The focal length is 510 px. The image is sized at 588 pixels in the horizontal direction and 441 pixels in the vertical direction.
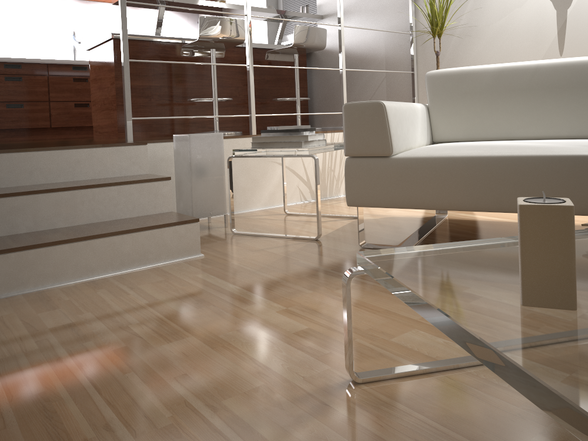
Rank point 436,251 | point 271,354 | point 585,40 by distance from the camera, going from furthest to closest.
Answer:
point 585,40
point 271,354
point 436,251

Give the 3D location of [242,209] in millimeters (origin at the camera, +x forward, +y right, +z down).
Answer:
(3050, -302, -70)

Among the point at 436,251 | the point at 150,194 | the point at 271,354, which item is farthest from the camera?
the point at 150,194

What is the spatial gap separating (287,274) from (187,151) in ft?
3.22

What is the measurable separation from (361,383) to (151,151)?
1.95 metres

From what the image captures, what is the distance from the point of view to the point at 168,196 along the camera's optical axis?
87.6 inches

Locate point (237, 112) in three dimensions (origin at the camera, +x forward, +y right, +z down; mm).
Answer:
(4394, -494, -938)

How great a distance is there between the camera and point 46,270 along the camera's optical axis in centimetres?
174

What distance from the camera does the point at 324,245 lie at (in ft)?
7.11

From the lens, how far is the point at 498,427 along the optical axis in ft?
2.95

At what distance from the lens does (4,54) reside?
524 centimetres

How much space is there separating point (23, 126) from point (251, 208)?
3098 mm

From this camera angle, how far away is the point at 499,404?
37.9 inches

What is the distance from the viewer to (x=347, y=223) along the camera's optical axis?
2593 mm

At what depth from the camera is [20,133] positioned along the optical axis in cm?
493

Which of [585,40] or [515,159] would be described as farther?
[585,40]

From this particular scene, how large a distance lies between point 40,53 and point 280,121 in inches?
111

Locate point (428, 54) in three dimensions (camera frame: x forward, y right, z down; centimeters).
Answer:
(376, 102, -125)

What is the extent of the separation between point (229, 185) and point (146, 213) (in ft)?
1.38

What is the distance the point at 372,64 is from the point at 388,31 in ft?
1.89

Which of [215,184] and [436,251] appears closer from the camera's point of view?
[436,251]

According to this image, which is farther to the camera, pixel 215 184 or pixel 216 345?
pixel 215 184

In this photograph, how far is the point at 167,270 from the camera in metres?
1.90
